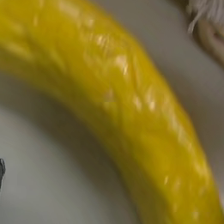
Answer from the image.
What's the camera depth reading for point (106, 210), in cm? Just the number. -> 11.2
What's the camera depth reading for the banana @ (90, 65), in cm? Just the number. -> 8.6
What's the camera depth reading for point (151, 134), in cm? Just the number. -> 9.1
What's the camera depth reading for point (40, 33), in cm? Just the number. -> 8.3
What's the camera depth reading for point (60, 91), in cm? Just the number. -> 9.3
